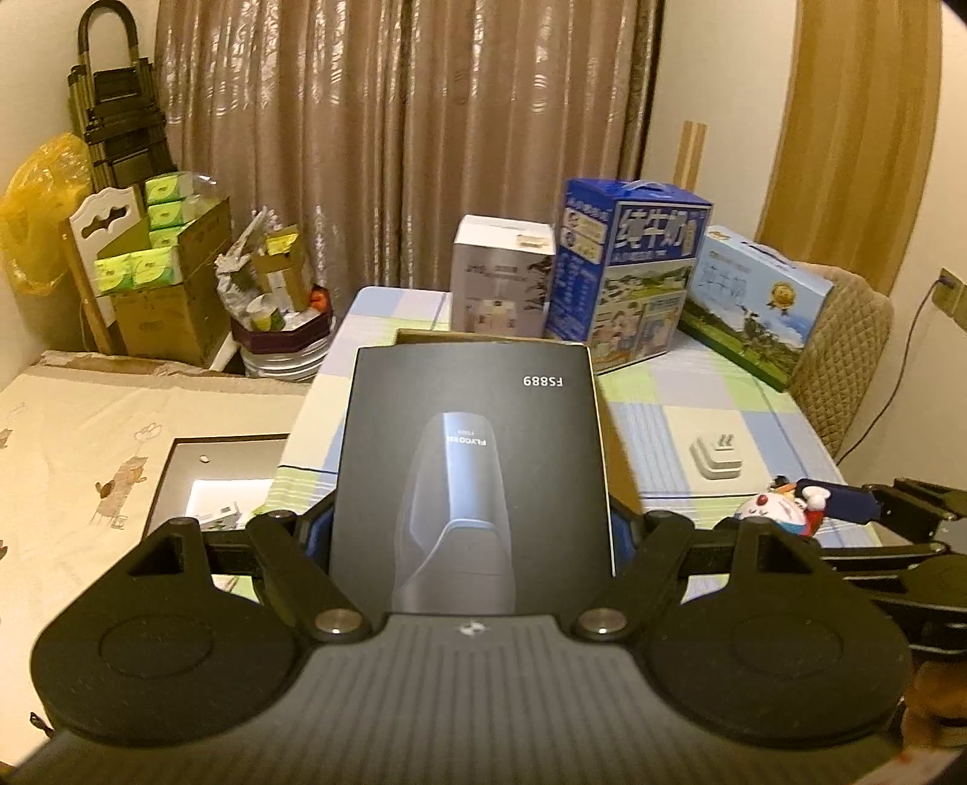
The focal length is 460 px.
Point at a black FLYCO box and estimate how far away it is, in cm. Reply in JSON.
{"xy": [471, 494], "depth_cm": 11.3}
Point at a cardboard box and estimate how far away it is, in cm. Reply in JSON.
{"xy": [629, 243], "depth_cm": 53.4}
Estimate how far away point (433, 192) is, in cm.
146.4
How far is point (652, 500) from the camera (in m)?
0.48
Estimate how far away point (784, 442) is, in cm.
57.7
